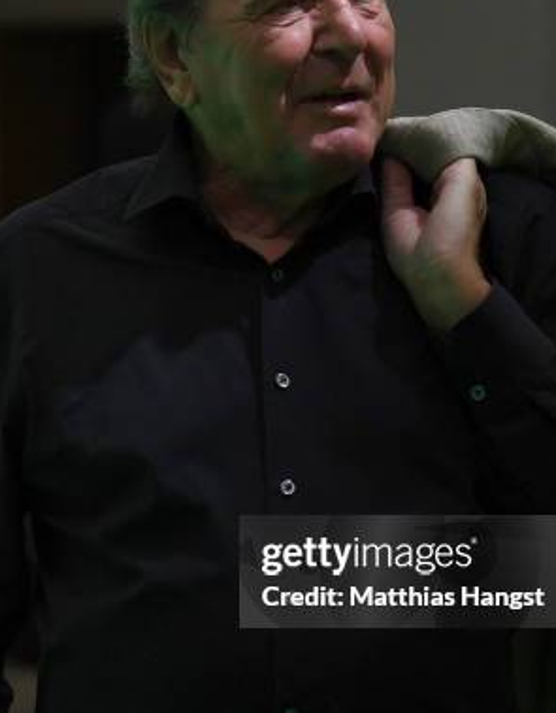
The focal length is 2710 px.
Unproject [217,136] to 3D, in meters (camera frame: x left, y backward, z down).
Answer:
(0.06, -2.50, -0.20)

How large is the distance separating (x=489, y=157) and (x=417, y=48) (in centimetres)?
694

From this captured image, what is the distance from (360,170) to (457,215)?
124 millimetres

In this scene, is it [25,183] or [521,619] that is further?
[25,183]

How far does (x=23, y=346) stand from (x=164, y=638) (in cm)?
30

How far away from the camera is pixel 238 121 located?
2.46 meters

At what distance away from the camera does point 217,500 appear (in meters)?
2.36

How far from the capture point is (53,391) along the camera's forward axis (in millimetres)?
2446

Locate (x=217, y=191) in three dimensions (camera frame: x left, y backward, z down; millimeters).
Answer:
(56, -2528, -154)

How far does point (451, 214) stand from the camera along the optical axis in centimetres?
238

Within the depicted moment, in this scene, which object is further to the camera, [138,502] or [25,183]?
[25,183]

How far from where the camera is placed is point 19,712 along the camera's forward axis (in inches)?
240

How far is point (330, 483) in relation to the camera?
2373 millimetres

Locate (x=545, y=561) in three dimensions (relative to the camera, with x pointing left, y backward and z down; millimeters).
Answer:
(-240, -2430, 183)

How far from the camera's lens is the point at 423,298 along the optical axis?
2378 mm

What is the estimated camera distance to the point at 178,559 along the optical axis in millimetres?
2365

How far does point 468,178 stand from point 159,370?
0.32m

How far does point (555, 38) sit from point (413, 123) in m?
6.97

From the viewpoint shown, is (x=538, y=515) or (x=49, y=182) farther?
(x=49, y=182)

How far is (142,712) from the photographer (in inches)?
94.1

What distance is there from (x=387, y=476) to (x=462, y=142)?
1.05ft
